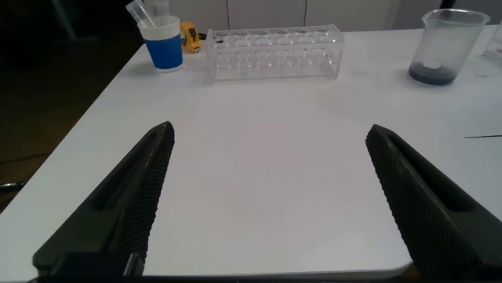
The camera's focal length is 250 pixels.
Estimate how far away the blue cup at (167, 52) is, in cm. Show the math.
Physical size ≈ 8.4 cm
Endpoints: (160, 27), (173, 71)
Size in pixels = √((173 - 160)² + (71 - 27)²) = 46 px
Depth = focal length · physical size / size in pixels = 250 · 8.4 / 46 = 45.7 cm
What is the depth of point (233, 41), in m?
0.454
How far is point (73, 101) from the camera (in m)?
1.899
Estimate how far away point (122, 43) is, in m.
2.690
